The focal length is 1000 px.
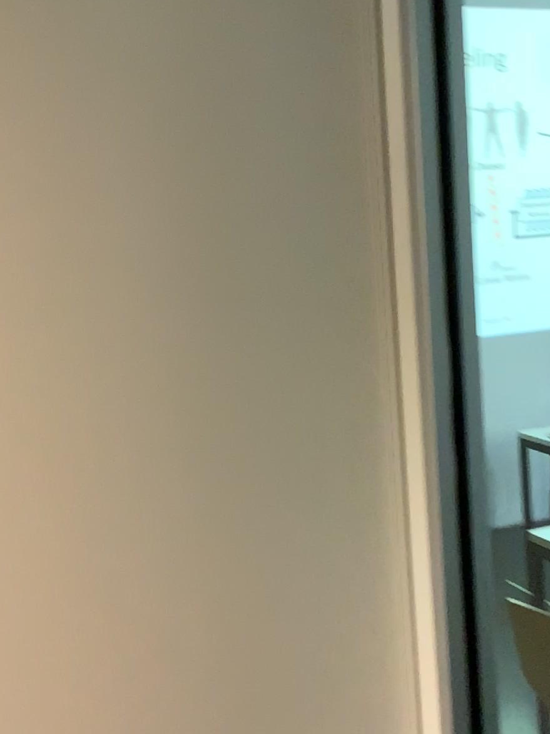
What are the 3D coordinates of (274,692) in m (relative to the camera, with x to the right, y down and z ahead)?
(0.00, 0.51, 1.57)

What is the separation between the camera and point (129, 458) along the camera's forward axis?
1.45 m

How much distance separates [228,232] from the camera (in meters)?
1.47

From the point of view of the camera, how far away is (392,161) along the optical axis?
1.52m

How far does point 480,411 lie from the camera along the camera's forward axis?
5.07 ft

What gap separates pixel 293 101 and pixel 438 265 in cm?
33

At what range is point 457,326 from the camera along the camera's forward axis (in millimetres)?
1514

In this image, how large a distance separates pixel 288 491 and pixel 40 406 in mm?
397

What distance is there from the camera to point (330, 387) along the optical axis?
1.55 meters

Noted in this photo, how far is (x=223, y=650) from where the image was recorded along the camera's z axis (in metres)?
1.53

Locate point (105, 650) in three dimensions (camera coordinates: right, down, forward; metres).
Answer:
(-0.24, 0.41, 1.47)

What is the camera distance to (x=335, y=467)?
157cm

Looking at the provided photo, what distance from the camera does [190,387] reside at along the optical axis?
147cm

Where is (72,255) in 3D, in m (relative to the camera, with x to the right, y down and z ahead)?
(-0.28, -0.15, 1.41)
